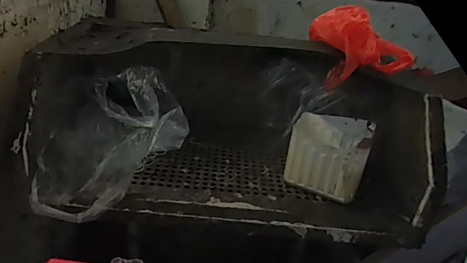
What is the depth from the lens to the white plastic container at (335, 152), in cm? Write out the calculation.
Edges: (338, 116), (317, 193)
True size across the line of sight ≈ 20.9 cm
Size in pixels = √((338 − 317)² + (193 − 116)²) = 80 px
Focal length ≈ 370 px
Distance = focal length × true size / size in pixels = 370 × 20.9 / 80 = 96.7 cm
